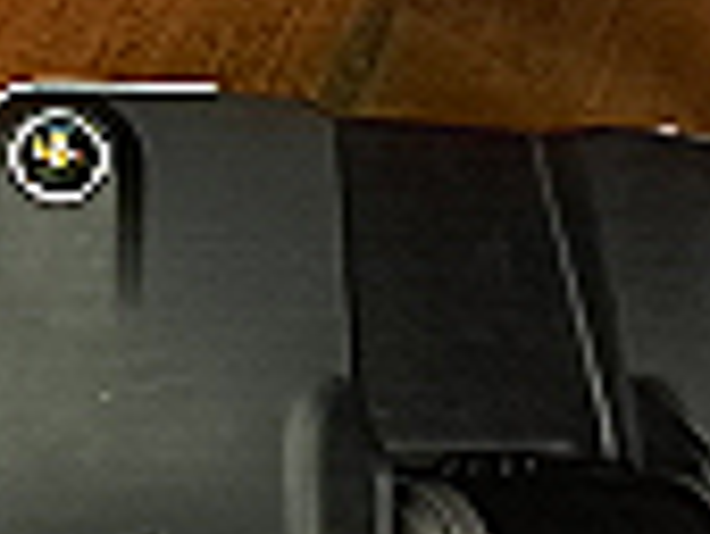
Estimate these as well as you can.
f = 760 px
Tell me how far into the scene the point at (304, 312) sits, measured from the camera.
Roughly 0.429m from the viewpoint.
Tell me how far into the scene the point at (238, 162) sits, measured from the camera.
Roughly 0.444m from the viewpoint.
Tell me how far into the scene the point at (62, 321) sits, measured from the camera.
Roughly 0.386m from the viewpoint.
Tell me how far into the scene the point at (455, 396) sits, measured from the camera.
Roughly 0.479m from the viewpoint.
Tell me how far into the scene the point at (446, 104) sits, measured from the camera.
Roughly 0.844m from the viewpoint.
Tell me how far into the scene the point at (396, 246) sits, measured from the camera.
Roughly 0.502m from the viewpoint.
